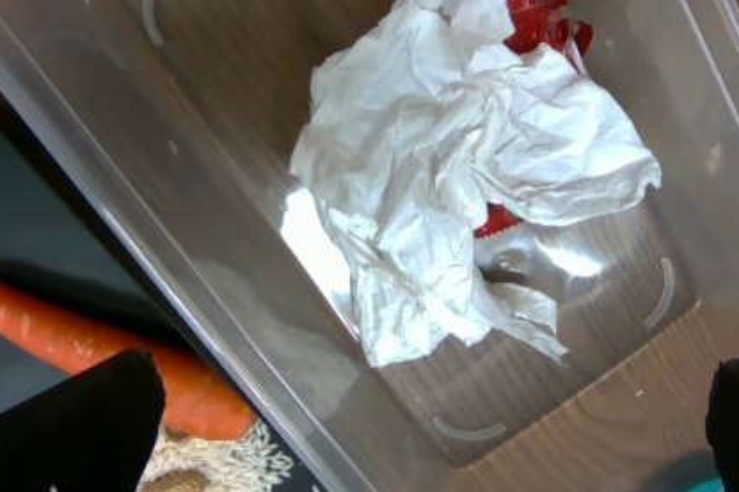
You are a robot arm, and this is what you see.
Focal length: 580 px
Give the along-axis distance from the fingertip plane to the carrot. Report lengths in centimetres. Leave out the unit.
10.5
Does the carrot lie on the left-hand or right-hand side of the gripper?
left
